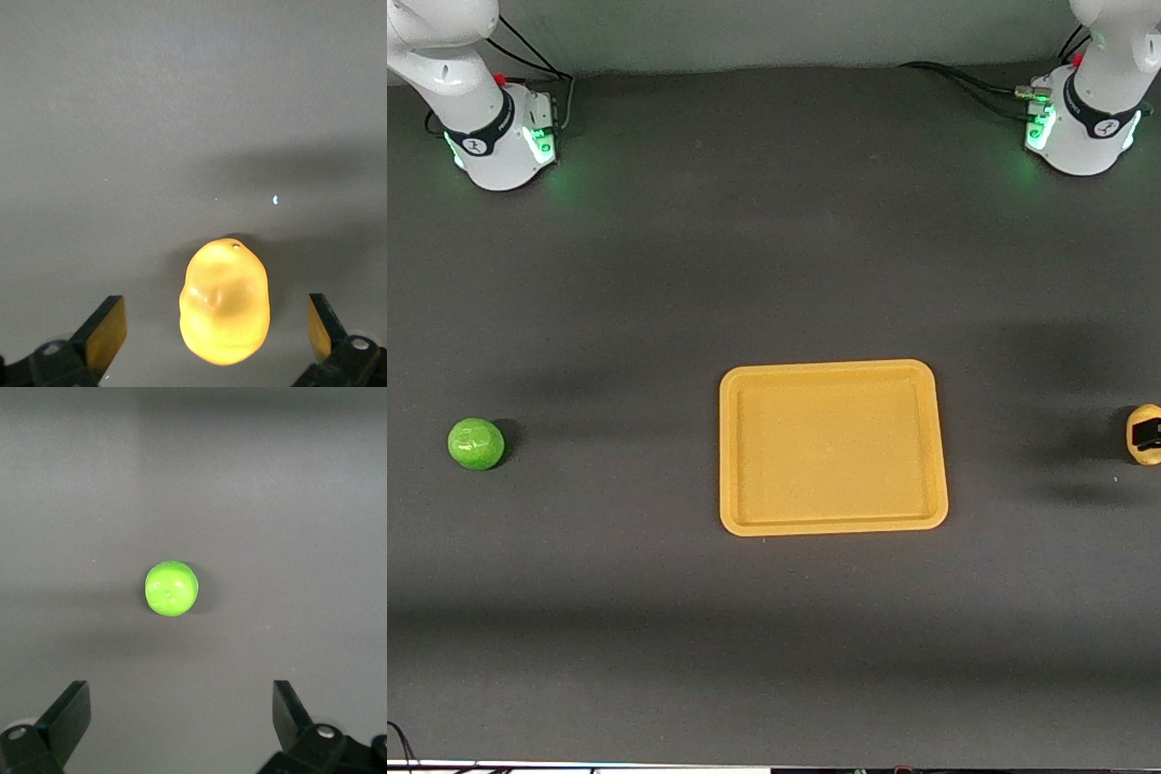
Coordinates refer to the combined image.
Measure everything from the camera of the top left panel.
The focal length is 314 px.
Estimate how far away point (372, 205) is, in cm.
23.0
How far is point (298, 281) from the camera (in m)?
0.25
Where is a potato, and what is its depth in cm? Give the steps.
Position in the image: (224, 302)
Opposite edges: (222, 239), (226, 364)
Size in pixels = sqrt((226 - 222)**2 + (364 - 239)**2) = 125 px
Physical size ~ 8.2 cm
Depth = focal length * physical size / size in pixels = 314 * 8.2 / 125 = 20.6 cm
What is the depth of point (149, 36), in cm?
20.6
